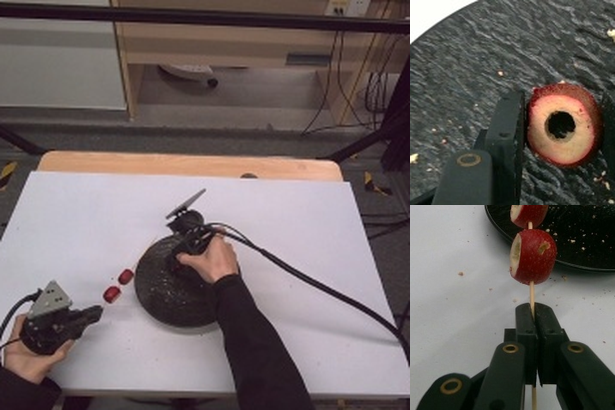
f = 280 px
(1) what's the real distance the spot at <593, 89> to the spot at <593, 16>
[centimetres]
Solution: Roughly 3.0 centimeters
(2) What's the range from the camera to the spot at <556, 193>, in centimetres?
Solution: Roughly 11.8 centimeters
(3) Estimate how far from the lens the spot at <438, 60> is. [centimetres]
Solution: Roughly 13.1 centimeters
